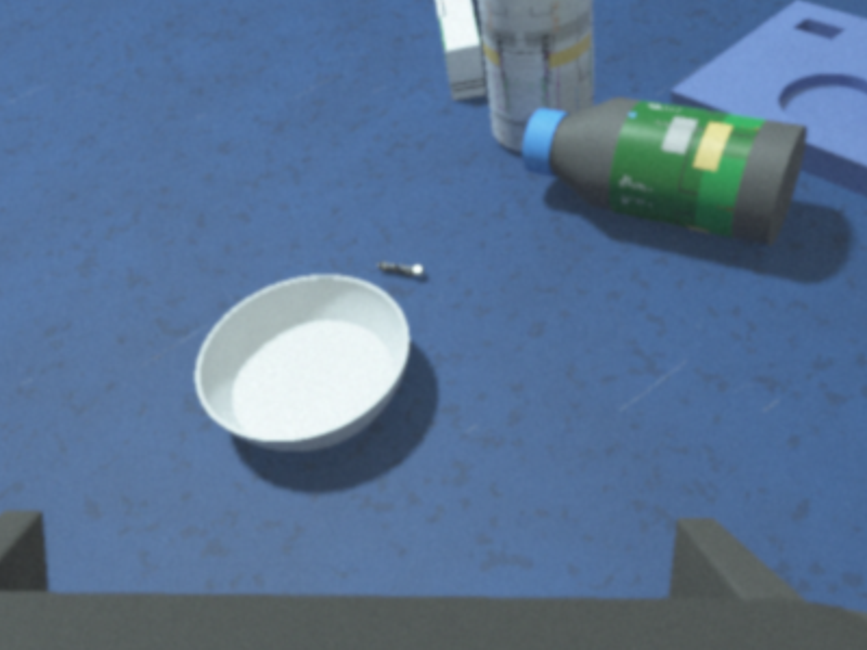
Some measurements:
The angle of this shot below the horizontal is 46 degrees.
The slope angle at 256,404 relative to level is 0 degrees.
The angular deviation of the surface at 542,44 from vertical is 0 degrees.
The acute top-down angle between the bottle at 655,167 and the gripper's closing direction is 32 degrees.
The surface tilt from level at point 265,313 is 66 degrees.
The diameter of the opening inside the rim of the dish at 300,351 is 8.8 cm.
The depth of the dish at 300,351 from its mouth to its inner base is 1.9 cm.
